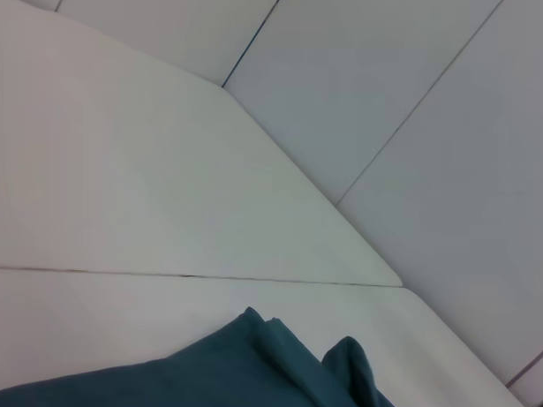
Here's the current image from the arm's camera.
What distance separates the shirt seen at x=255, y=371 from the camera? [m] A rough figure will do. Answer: 0.42 meters
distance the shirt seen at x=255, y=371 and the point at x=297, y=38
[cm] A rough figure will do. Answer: 76 centimeters
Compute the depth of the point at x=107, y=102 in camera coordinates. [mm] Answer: 685 millimeters
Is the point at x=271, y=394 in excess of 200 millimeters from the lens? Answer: Yes
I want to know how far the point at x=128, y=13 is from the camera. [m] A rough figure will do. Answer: 0.91 meters
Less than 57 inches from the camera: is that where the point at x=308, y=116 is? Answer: Yes
